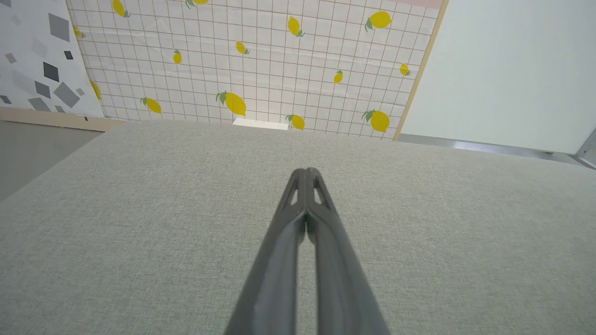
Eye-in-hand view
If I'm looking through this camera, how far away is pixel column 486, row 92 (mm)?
1052 mm

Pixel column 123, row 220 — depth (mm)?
227 mm

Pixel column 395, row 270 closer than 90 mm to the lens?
no

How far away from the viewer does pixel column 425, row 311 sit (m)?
0.180 m

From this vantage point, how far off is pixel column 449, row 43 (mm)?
944 mm

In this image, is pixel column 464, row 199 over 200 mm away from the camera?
yes

